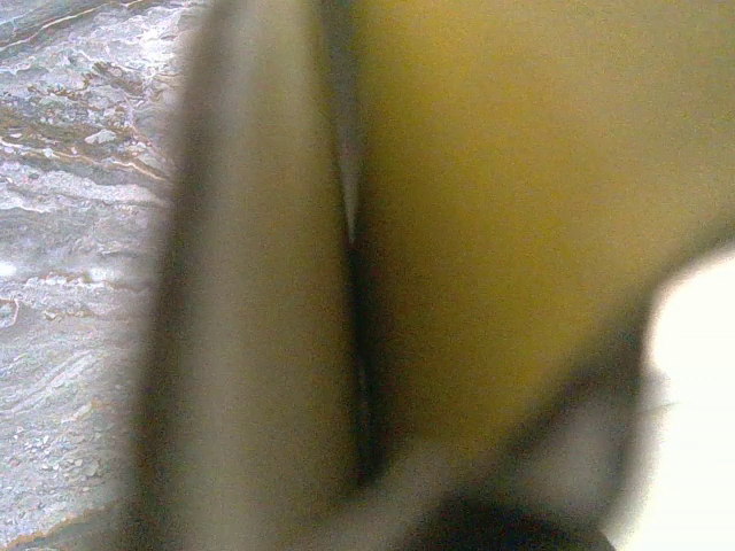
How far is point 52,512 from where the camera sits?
218 millimetres

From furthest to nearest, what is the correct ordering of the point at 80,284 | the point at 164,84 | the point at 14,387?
1. the point at 164,84
2. the point at 80,284
3. the point at 14,387

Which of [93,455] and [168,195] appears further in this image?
[168,195]

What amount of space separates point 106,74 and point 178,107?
1.77 inches

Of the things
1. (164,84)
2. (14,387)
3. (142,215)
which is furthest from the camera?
(164,84)

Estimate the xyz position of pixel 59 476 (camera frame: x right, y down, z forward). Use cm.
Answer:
(-15.7, 10.0, 22.2)

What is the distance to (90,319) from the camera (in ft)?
0.797

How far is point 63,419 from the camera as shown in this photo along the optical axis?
22.8 centimetres

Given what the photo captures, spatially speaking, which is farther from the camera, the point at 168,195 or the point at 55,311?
the point at 168,195

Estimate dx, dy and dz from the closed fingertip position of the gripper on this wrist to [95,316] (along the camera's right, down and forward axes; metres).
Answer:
(-0.153, -0.013, 0.152)

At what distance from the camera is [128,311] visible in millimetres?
251

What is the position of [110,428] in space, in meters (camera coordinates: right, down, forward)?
(-0.138, 0.080, 0.235)

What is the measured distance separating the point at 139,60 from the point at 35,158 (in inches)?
3.58

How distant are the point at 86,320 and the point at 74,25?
0.185 m

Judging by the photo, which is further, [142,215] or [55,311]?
[142,215]

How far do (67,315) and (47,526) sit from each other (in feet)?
0.338

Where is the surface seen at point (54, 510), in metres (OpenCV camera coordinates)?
(-0.156, 0.115, 0.218)

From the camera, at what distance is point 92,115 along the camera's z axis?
0.268 metres

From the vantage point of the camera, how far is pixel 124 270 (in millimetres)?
256

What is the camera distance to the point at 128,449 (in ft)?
0.774

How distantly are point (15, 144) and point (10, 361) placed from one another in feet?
0.395

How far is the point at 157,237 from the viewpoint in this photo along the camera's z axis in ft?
0.875

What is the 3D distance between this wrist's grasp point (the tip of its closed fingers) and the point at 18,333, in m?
0.229

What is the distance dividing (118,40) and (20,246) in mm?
145

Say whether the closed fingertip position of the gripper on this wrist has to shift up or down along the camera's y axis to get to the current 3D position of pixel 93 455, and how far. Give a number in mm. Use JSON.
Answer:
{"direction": "down", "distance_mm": 57}

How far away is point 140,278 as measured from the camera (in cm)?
25.8
